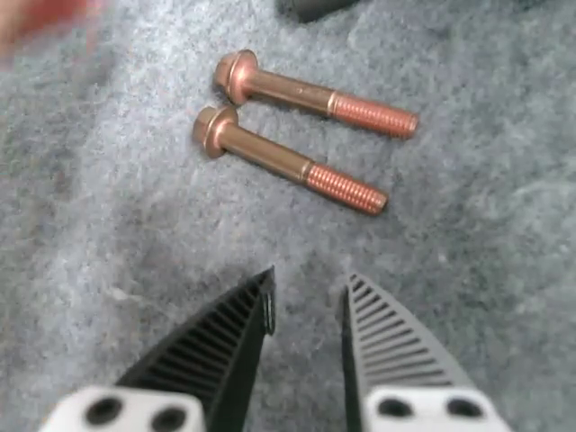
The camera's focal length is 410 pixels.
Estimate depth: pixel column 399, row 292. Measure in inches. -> 5.2 inches
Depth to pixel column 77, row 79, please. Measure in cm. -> 19.1 centimeters
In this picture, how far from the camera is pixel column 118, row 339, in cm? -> 16.6 centimeters
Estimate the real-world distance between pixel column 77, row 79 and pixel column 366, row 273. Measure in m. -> 0.159 meters
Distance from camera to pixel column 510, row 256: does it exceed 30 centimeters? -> no
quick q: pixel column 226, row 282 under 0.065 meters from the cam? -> no
